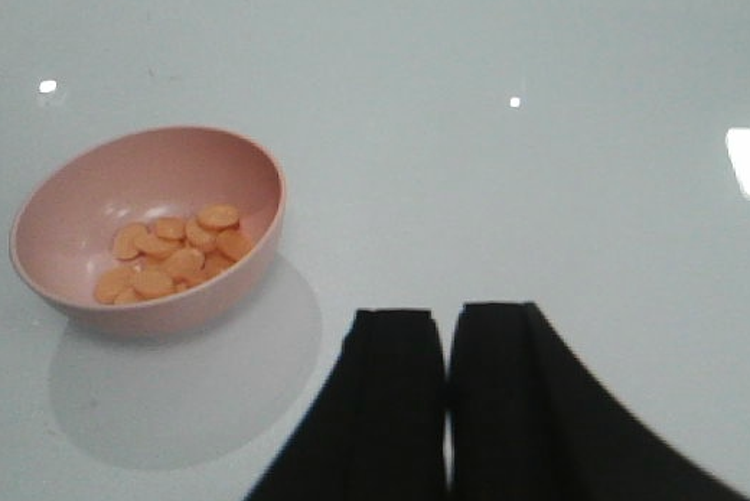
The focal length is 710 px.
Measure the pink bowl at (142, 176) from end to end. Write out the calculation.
Real size ≈ 13.2 cm
Opposite edges: (12, 231), (279, 231)
Size in the image = 279 − 12 = 267 px
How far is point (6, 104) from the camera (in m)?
0.531
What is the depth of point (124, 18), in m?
0.627
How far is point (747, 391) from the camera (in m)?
0.357
